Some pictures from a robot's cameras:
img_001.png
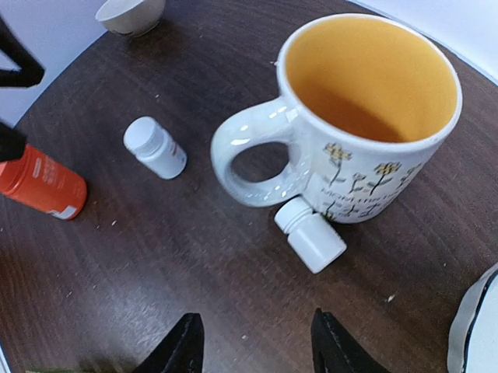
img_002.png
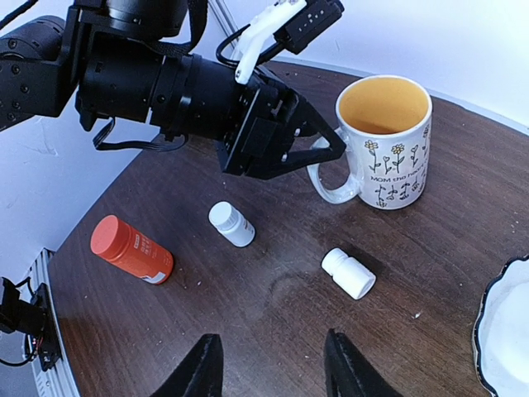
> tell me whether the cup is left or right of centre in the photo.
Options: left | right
right
